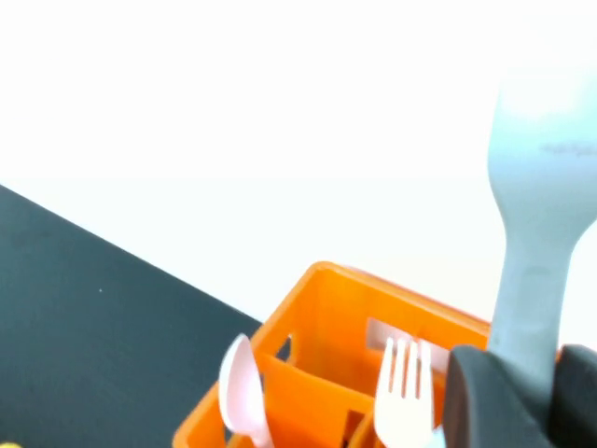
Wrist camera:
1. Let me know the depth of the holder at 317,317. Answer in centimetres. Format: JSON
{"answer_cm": 35.4}
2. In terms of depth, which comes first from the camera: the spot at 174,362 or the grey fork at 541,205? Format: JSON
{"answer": "grey fork at 541,205"}
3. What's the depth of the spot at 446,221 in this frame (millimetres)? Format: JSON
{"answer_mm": 330}
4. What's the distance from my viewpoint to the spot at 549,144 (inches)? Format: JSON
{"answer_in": 4.4}
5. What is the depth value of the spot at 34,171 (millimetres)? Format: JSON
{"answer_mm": 555}
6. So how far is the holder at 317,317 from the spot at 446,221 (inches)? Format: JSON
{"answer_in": 3.9}
